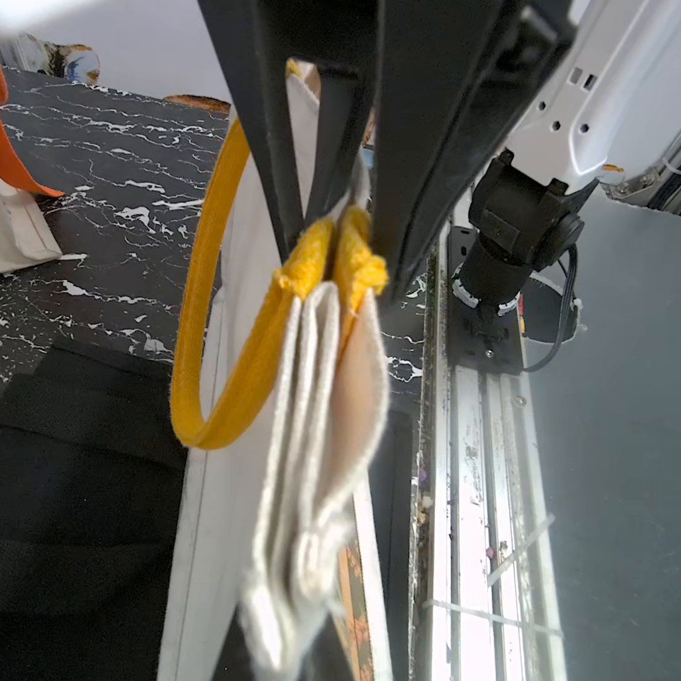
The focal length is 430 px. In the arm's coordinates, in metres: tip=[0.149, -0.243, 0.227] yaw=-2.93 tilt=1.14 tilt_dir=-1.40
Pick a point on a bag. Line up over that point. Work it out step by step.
Bag: pixel (302, 482)
Spot straight below the gripper: (285, 601)
Error right in the image: about 0.001 m
Error up in the image: about 0.012 m
Image right, in the arm's axes = (cos(yaw), sin(yaw)) = (cos(-2.93), sin(-2.93)) = (-0.978, -0.210)
Image up, in the arm's axes = (-sin(yaw), cos(yaw)) = (0.210, -0.978)
Move = error right * image right + error up * image up = 0.001 * (-0.978, -0.210) + 0.012 * (0.210, -0.978) = (0.002, -0.012) m
Target = tip + move = (0.149, -0.243) + (0.002, -0.012) = (0.151, -0.255) m
Distance to move = sqrt(0.002^2 + (-0.012)^2) = 0.012 m
Lined up to begin with (within 0.02 m)? 0.012 < 0.02, so yes
